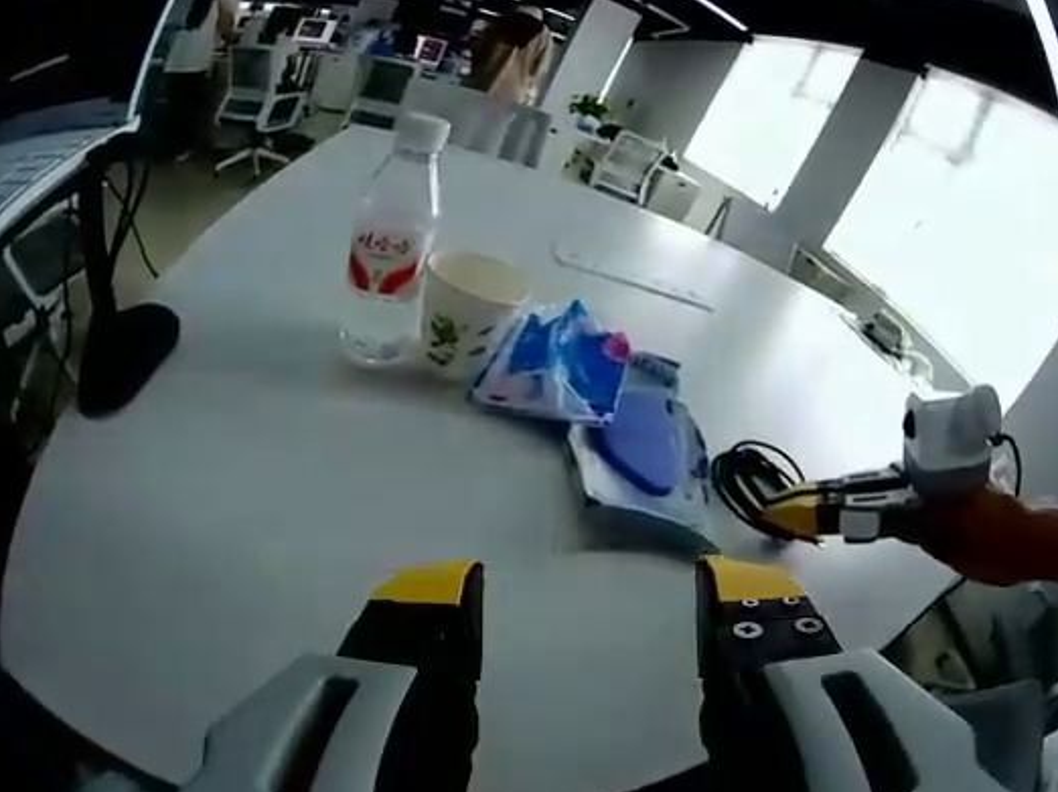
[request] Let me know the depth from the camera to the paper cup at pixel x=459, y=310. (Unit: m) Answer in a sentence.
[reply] The camera sees the paper cup at pixel x=459, y=310 at a depth of 0.262 meters.
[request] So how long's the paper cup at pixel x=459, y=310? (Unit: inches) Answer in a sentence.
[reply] The longest side of the paper cup at pixel x=459, y=310 is approximately 3.6 inches.
